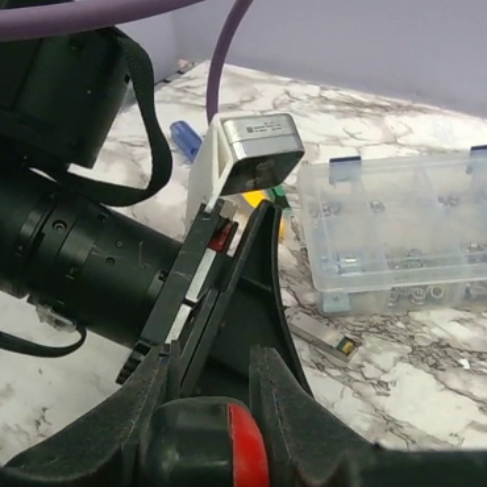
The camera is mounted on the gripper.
how far sideways is the box near (485, 225) from the tool tip
Give it in centimeters. Roughly is fine.
18 to the right
What forward advance puts the fingertips level with the box near (485, 225) in centimeters? Roughly is fine. Digits only.
20
